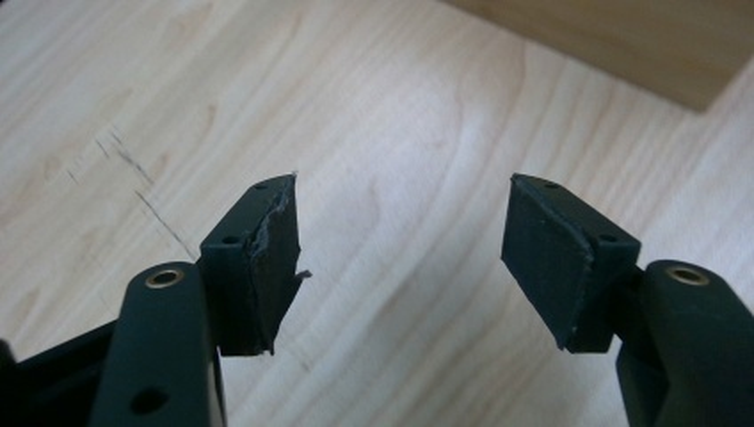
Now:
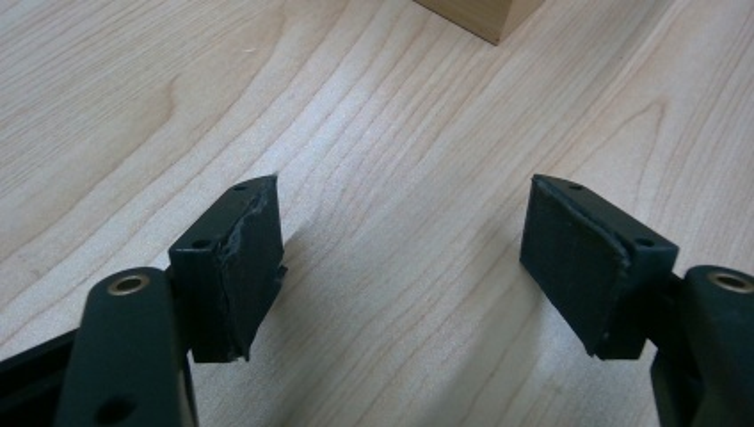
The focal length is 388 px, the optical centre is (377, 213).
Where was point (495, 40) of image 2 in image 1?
[702, 107]
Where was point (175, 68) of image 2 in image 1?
[372, 168]
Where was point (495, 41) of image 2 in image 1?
[702, 109]
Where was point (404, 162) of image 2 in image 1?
hidden
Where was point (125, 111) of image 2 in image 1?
[339, 214]
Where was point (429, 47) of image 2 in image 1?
[620, 124]
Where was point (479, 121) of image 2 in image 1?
[690, 211]
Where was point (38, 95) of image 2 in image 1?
hidden
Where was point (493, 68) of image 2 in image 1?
[700, 144]
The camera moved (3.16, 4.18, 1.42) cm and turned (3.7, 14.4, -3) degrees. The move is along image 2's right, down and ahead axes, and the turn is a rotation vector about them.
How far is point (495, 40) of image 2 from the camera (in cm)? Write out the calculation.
Same point in image 1: (702, 107)
Lens distortion: small
Without the rotation = (702, 107) rotated by (-3.7, -14.4, 3) degrees = (563, 159)
Parallax in y = 159 - 40 = 119 px
Pixels from centre = 159 - 213 = -54 px
Depth = (focal length · move down - pixels from centre · move ahead) / parallax = (388 · 4.18 - (-54) · 1.42) / 119 = (1621.84 - (-76.68)) / 119 = 1698.52 / 119 = 14.3 cm
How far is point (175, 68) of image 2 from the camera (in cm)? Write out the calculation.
Same point in image 1: (372, 168)
Lens distortion: small
Without the rotation = (372, 168) rotated by (-3.7, -14.4, 3) degrees = (274, 189)
Parallax in y = 189 - 68 = 121 px
Pixels from centre = 189 - 213 = -24 px
Depth = (focal length · move down - pixels from centre · move ahead) / parallax = (388 · 4.18 - (-24) · 1.42) / 121 = (1621.84 - (-34.08)) / 121 = 1655.92 / 121 = 13.7 cm
